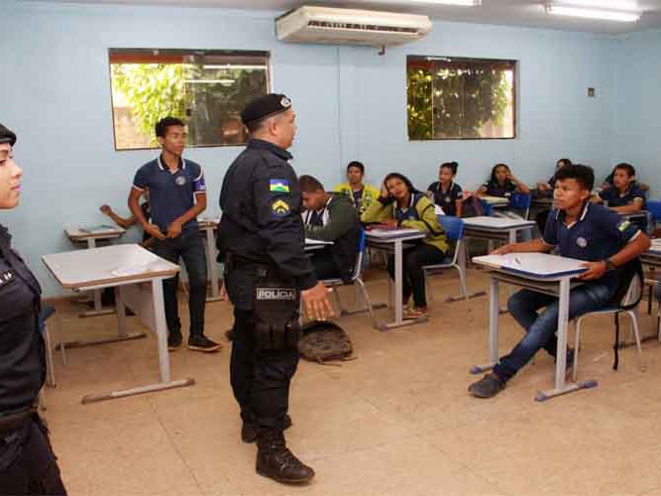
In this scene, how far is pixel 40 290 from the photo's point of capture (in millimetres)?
1465

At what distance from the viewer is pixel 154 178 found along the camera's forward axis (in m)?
4.43

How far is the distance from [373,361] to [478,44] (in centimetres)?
515

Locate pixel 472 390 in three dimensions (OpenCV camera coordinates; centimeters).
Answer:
(76, 77, 346)

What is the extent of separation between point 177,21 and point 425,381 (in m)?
4.42

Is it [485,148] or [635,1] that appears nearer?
[635,1]

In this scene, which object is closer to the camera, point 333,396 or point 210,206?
point 333,396

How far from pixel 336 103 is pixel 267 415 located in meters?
5.06

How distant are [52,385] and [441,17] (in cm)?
571

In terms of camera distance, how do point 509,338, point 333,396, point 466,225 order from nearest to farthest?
point 333,396
point 509,338
point 466,225

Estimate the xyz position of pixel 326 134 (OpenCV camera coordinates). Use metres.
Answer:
(-0.04, -1.25, 7.07)

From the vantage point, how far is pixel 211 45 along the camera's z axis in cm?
645

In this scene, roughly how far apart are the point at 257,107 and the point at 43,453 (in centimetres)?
154

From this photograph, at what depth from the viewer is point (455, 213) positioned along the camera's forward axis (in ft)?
22.9

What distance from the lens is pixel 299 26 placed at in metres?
6.11

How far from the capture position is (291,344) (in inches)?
99.8

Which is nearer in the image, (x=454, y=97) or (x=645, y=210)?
(x=645, y=210)

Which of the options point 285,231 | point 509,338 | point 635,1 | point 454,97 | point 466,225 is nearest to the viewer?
point 285,231

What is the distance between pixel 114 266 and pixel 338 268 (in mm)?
1617

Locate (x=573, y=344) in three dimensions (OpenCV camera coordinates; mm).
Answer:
(1612, 642, 4273)

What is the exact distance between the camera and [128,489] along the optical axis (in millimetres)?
2602

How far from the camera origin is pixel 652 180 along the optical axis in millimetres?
8648

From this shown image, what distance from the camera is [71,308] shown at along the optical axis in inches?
228
